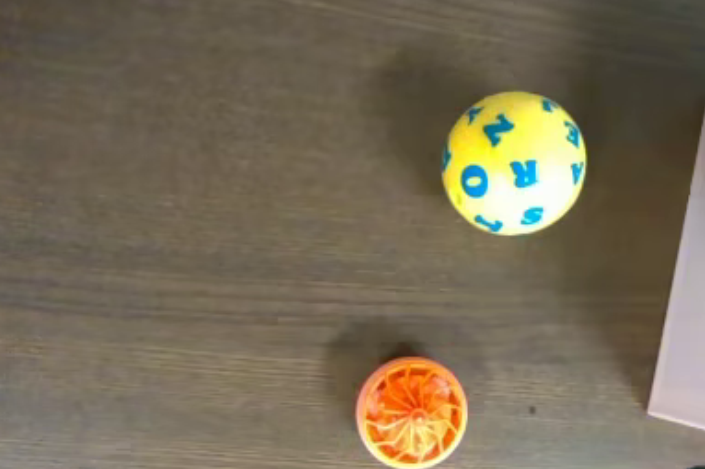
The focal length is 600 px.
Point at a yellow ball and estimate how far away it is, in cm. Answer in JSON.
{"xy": [512, 170], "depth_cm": 25.2}
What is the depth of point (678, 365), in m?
0.309
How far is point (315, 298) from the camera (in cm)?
29.8
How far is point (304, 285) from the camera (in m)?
0.298
